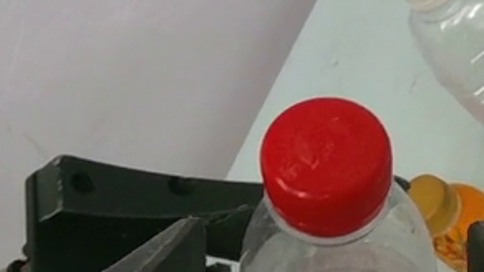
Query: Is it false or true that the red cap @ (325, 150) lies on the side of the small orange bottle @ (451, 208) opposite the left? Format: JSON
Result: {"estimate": "false"}
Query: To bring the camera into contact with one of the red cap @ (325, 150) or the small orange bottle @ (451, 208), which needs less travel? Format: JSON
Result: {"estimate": "the red cap"}
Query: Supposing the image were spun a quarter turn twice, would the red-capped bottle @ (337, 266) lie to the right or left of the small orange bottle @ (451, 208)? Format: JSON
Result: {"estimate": "right"}
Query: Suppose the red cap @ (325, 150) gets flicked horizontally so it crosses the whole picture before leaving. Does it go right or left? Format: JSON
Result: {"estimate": "left"}
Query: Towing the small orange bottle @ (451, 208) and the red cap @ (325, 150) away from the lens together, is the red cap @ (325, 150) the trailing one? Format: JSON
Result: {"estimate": "yes"}
